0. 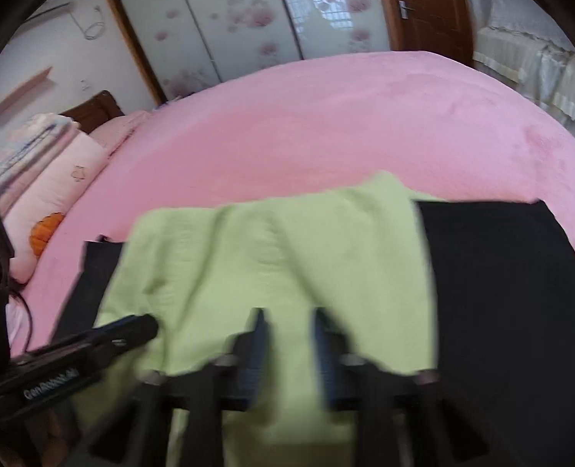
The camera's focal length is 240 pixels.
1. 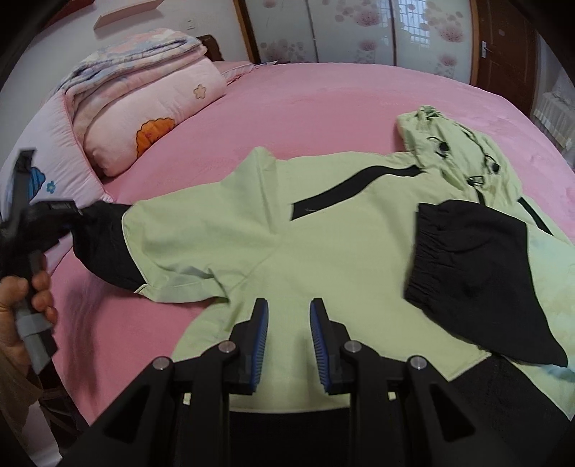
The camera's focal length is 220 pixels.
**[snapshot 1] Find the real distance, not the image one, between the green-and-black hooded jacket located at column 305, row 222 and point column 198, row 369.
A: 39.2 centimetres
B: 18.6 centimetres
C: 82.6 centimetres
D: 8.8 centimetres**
B

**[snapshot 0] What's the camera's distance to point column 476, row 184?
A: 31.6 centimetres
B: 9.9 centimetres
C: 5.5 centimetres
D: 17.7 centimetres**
D

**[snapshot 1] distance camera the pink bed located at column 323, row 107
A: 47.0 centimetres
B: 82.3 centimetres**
A

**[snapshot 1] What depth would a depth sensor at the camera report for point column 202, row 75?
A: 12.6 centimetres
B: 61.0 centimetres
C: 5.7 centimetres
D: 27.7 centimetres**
B

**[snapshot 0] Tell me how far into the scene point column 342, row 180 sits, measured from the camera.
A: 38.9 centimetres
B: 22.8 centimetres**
B

